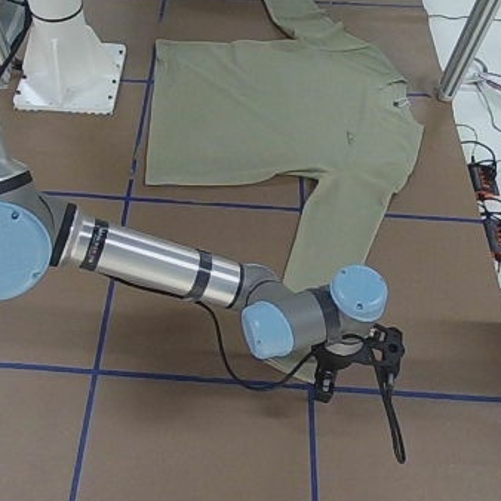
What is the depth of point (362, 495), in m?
0.905
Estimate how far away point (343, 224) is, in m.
1.218
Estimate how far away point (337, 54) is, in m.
1.548
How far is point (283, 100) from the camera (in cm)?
144.3
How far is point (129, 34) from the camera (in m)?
1.601
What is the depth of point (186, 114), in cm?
141.2
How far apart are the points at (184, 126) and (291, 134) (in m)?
0.268
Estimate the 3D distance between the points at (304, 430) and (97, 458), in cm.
36.3
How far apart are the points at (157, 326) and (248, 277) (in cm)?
30.5
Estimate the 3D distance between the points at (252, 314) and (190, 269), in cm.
12.8
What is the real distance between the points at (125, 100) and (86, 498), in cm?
95.1
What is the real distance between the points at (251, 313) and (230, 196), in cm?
55.5
